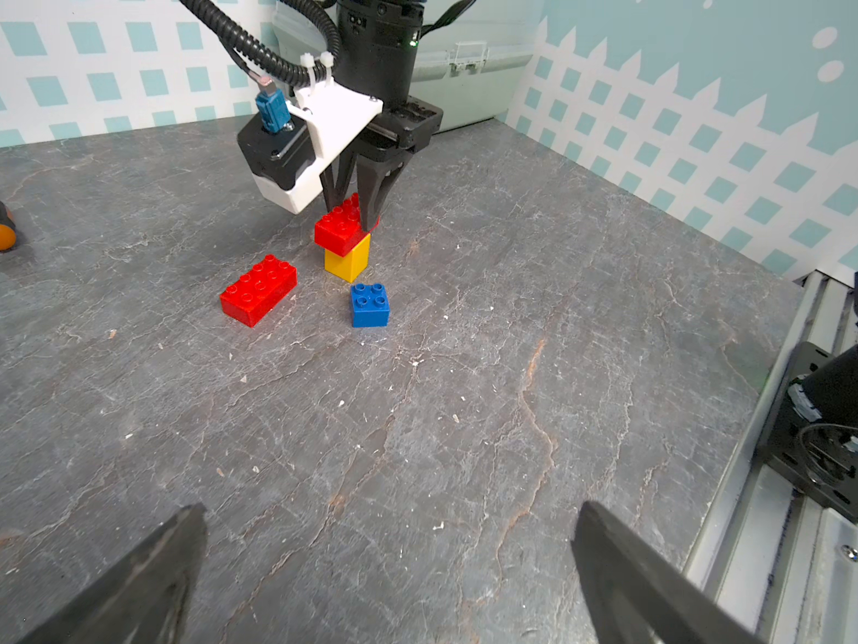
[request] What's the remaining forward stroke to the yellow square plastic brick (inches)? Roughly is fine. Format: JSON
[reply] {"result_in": 11}
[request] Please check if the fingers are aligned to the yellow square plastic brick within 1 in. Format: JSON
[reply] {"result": false}
